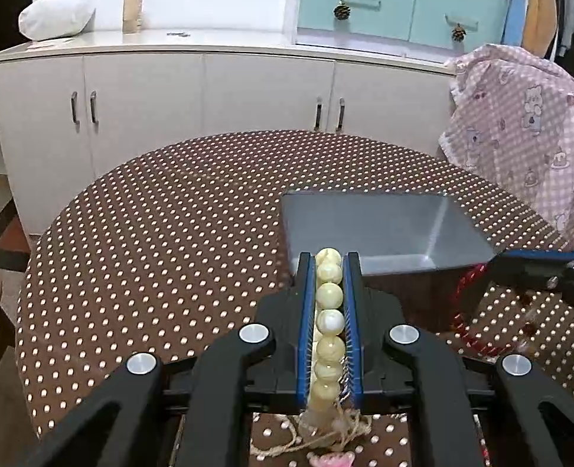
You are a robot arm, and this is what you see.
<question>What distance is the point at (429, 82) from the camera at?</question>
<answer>~100 centimeters</answer>
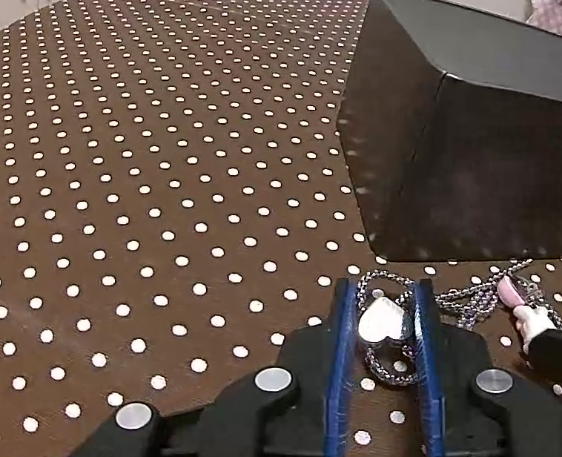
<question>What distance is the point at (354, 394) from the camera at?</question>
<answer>~11 centimeters</answer>
